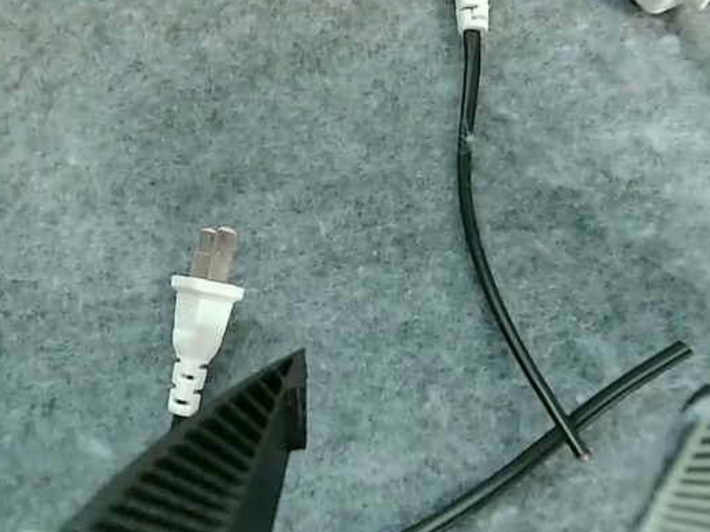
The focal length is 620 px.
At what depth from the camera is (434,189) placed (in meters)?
0.187

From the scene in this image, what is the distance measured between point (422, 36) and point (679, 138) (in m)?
0.083

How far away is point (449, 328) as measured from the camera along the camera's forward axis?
177 millimetres

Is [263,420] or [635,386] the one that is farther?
[635,386]

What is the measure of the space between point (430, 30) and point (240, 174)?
0.076 metres

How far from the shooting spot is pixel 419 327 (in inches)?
6.98

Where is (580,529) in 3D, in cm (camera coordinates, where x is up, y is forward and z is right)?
(-6.9, 16.2, 5.9)

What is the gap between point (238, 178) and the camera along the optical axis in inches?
7.54

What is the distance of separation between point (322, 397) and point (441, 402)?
3.3 cm

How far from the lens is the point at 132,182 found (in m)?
0.193

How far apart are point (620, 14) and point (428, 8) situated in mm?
59

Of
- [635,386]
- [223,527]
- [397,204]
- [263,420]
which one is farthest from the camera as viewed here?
[397,204]

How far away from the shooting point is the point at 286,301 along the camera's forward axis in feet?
0.594

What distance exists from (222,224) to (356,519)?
0.093 m

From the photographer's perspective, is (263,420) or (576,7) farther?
(576,7)

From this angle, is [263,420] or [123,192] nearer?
[263,420]

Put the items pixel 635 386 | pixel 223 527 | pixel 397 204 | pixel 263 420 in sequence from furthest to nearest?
pixel 397 204, pixel 635 386, pixel 263 420, pixel 223 527

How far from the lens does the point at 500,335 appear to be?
0.176 meters

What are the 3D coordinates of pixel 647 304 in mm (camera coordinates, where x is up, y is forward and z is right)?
(-11, 175, 81)

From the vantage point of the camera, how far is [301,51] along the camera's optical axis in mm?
201

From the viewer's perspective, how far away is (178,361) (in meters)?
0.171

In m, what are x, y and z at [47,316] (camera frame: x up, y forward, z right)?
(-0.015, 0.185, -0.093)

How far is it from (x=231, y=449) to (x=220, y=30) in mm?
154
